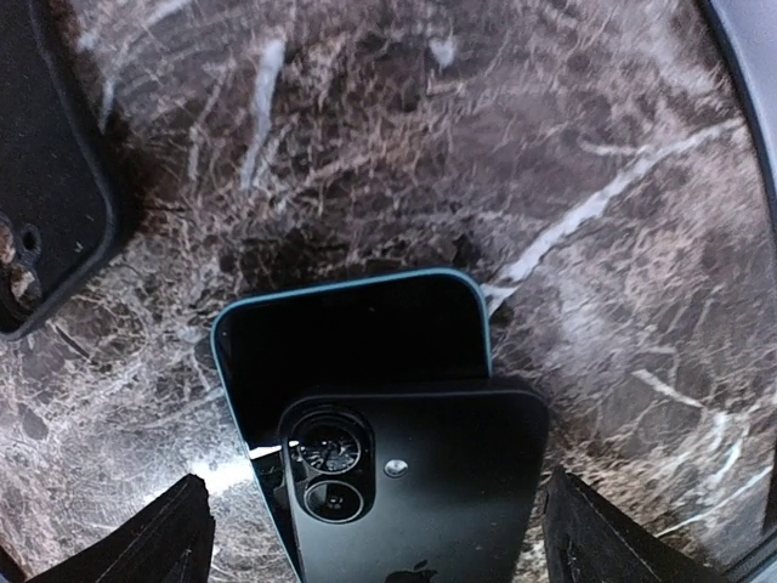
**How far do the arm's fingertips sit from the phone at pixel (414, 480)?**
1.3 cm

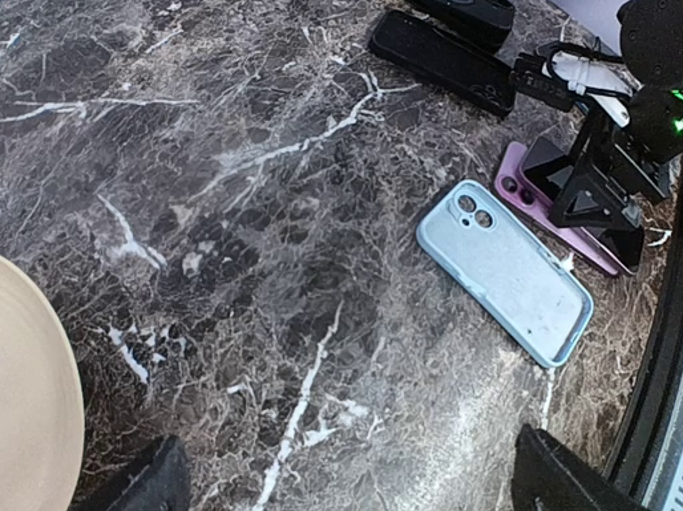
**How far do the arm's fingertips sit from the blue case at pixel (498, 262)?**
26.4 cm

